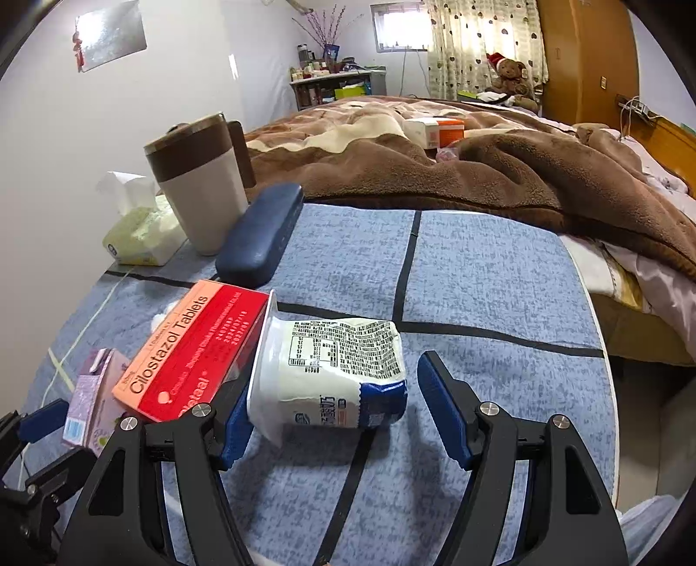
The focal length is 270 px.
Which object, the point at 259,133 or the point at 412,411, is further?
the point at 259,133

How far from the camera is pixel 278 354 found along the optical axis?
0.330ft

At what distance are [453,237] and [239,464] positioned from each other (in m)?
0.228

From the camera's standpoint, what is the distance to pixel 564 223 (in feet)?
1.132

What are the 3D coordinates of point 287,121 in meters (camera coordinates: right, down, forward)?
(-0.203, -0.639, 0.863)

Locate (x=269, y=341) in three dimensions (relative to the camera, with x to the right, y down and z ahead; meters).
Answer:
(-0.029, 0.021, 0.105)

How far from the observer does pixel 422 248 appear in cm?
21.1

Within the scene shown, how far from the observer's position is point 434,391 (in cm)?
9.2

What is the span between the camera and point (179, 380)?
115 millimetres

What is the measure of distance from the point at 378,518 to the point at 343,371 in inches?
2.96

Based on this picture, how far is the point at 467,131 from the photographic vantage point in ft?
1.762

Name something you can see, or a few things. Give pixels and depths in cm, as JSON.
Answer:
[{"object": "white yogurt cup", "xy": [330, 374], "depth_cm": 9.7}, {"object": "rumpled brown fleece blanket", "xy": [435, 173], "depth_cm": 37.0}, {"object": "red-and-orange tablet box", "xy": [191, 353], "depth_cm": 12.9}]

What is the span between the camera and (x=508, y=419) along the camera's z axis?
0.065 m

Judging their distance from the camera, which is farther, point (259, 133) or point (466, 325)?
point (259, 133)

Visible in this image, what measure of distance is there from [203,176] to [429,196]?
0.308m

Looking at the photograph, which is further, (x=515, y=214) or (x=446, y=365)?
(x=515, y=214)

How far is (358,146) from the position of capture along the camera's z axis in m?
0.466
